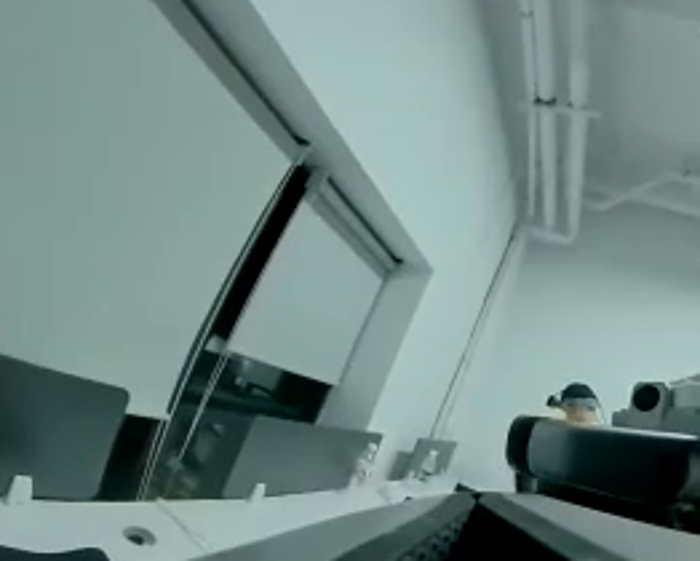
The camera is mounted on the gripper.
- distance camera to the spot at 255,292: 1.32 m
- distance camera to the spot at 581,364: 2.40 m
- distance camera to the spot at 249,49: 0.92 m
- distance camera to the spot at 271,305: 1.40 m
